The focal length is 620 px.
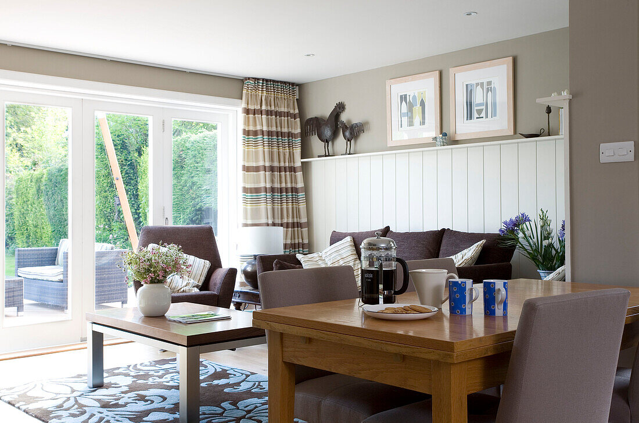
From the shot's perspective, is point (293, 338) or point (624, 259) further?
point (624, 259)

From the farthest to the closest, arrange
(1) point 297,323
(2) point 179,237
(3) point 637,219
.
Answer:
(2) point 179,237 → (3) point 637,219 → (1) point 297,323

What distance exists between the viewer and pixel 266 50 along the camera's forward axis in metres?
5.32

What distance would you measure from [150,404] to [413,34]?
129 inches

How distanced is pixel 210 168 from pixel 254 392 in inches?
123

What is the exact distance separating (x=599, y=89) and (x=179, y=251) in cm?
261

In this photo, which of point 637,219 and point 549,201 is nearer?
point 637,219

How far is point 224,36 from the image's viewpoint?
4.86 meters

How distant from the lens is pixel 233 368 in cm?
448

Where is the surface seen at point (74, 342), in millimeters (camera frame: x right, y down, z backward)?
(-2161, 1154, -5484)

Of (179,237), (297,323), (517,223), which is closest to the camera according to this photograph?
(297,323)

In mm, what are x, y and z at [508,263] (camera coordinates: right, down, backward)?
(1373, 377, -4527)

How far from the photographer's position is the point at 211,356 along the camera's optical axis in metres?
4.89

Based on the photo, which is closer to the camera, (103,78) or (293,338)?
(293,338)

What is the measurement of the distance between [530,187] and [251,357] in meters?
2.56

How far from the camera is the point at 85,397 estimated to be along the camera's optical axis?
3.77m

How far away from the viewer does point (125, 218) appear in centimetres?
581

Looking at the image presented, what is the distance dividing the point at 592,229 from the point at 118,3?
3178 millimetres

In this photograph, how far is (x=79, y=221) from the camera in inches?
217

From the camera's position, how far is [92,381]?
3969 mm

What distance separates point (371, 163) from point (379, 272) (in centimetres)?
405

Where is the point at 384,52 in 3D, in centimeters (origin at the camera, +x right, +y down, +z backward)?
(56, -139, -541)

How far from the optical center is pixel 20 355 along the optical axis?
501 centimetres
